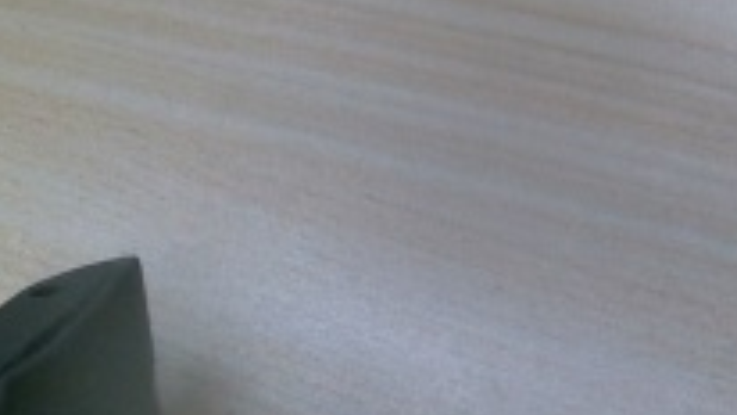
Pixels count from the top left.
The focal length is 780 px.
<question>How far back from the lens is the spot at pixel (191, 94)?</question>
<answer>13 cm.</answer>
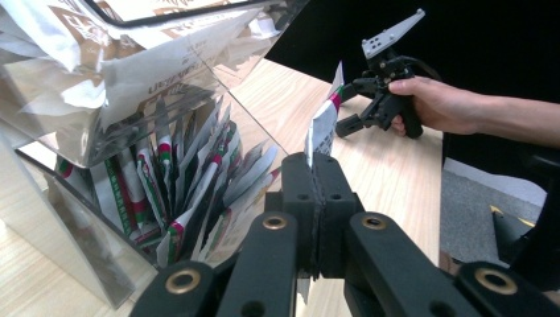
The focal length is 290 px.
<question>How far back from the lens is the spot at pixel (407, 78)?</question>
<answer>38 cm.</answer>
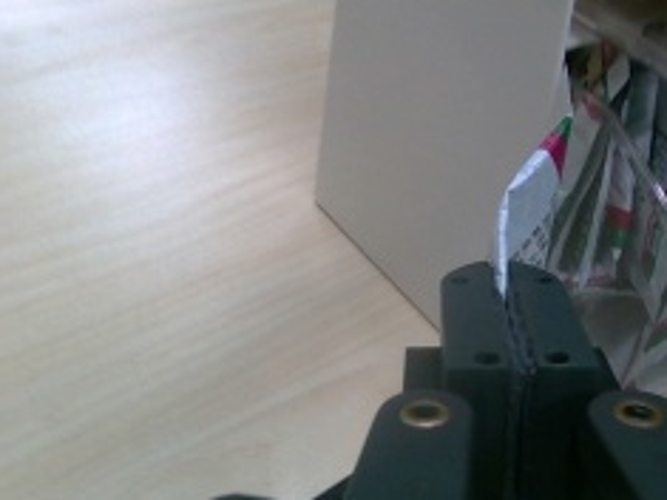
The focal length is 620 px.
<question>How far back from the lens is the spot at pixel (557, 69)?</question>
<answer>16 cm.</answer>
